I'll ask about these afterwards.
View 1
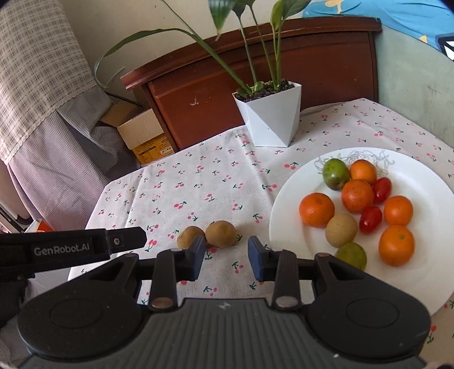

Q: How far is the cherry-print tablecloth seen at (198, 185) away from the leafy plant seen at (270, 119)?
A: Approx. 13.1 centimetres
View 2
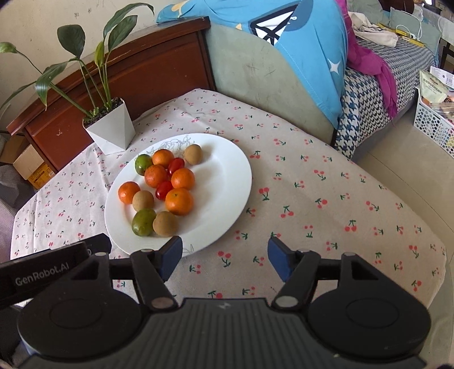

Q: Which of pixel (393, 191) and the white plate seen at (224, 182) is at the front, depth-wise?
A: The white plate seen at (224, 182)
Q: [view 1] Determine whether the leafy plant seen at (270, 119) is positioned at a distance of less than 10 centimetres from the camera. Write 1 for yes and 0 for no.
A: 0
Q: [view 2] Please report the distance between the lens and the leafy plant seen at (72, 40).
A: Approx. 23.9 centimetres
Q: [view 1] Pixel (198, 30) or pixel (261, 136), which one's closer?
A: Pixel (261, 136)
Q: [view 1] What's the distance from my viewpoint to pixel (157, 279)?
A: Approx. 6.9 centimetres
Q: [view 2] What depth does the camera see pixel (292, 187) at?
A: Approx. 24.1 centimetres
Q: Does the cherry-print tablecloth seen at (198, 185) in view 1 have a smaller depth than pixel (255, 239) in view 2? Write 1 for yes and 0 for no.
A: 0
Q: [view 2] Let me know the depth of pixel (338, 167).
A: Approx. 24.3 centimetres
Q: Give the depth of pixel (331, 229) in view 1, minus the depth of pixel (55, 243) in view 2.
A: -10.4 centimetres
